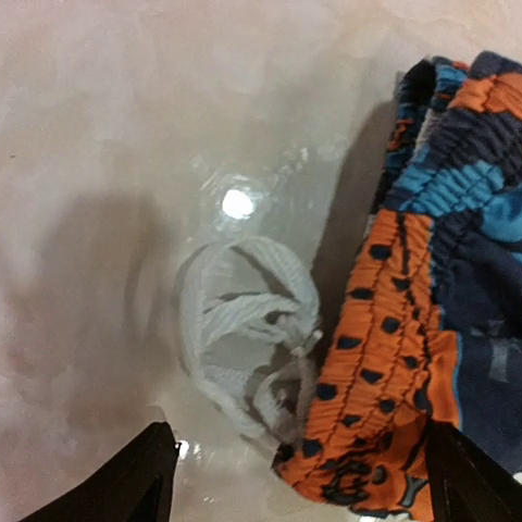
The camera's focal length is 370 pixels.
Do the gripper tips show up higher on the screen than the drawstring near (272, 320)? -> no
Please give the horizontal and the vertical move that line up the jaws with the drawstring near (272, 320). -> 0.9 cm left, then 2.2 cm up
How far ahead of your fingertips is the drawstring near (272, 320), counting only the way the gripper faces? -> about 3.1 cm
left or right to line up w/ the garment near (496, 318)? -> right
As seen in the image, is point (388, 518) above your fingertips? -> no
